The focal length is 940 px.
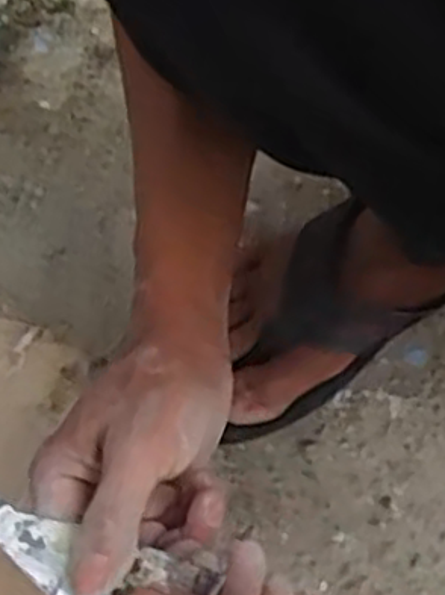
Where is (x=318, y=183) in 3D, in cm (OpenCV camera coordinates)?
(6.5, -7.6, 64.8)

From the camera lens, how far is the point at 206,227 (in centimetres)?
43.1

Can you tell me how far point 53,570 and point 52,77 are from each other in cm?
45.1

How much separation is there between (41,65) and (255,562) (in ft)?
1.587

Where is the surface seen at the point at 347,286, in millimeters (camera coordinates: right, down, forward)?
(69, -5, 522)

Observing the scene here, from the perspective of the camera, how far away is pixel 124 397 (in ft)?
1.234

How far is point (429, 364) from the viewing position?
55.7cm

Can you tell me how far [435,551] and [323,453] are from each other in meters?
0.081

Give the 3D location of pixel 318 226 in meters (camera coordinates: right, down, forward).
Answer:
(0.056, -0.041, 0.552)

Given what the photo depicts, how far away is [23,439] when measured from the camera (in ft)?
1.775

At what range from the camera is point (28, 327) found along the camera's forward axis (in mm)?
586

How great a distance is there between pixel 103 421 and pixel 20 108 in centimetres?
39.1

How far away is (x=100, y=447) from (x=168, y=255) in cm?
8.9

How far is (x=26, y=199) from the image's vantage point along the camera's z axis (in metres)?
0.652

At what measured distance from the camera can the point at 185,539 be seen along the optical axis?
15.21 inches

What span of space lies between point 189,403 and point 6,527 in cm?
8.8

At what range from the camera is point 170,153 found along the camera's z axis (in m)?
0.432

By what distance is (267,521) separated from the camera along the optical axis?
503 millimetres

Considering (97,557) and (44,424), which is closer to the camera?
(97,557)
